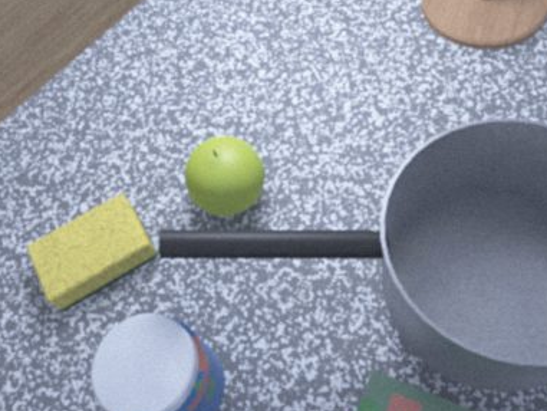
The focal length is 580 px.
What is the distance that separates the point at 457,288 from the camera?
520mm

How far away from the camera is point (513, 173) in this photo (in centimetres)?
52.6

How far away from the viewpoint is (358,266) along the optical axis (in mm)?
548

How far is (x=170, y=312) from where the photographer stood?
0.556 m

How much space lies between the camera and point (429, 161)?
1.619 feet

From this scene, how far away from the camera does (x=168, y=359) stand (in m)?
0.435

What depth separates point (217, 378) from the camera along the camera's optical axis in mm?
484

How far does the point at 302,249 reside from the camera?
0.431m

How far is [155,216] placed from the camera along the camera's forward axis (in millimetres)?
608

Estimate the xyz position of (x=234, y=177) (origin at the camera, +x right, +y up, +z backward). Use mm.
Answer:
(-36, 26, -537)
